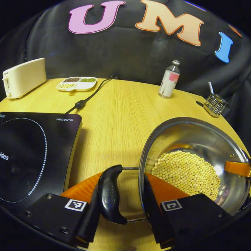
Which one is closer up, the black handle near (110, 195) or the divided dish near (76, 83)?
The black handle, I think.
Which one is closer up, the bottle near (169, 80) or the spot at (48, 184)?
The spot at (48, 184), I think.
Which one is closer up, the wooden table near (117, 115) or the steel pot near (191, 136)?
The steel pot, I think.
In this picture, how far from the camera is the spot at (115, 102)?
Around 34.6 cm.
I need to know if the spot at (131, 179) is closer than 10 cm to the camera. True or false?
false
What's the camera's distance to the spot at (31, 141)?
It's about 12.9 cm away.
